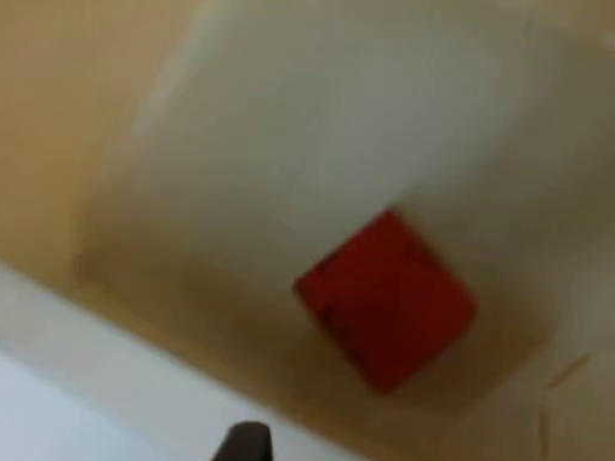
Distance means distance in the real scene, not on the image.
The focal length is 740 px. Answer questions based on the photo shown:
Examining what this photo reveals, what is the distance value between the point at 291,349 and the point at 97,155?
0.129 meters

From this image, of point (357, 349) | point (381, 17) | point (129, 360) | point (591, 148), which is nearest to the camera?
point (129, 360)

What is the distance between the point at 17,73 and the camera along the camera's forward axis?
11.31 inches

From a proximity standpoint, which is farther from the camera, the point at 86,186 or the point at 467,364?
the point at 86,186

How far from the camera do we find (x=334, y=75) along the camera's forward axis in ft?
1.178

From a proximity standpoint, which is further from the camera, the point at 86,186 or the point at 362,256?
the point at 86,186

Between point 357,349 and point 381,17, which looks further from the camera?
point 381,17

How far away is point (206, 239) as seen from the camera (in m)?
0.341

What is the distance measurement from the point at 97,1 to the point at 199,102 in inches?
2.76

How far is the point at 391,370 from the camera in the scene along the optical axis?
30.3 cm

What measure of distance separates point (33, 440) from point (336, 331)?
141mm

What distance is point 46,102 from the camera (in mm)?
305

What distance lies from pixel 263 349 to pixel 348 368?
38 millimetres

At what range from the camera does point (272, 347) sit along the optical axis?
1.056 ft

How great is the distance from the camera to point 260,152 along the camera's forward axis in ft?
1.153

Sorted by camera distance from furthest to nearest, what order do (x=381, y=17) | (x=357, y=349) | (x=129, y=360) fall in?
(x=381, y=17) → (x=357, y=349) → (x=129, y=360)

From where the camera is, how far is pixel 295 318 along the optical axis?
0.325 meters

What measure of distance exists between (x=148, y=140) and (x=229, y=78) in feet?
0.163

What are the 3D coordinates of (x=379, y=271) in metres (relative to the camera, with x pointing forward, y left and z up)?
(0.316, -0.031, -0.017)

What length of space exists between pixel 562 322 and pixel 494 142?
3.39 inches

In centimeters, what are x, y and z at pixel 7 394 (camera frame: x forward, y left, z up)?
(32.7, 13.3, -7.3)

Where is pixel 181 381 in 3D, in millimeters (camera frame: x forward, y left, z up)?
(194, 33, -40)

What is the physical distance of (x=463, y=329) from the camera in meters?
0.309
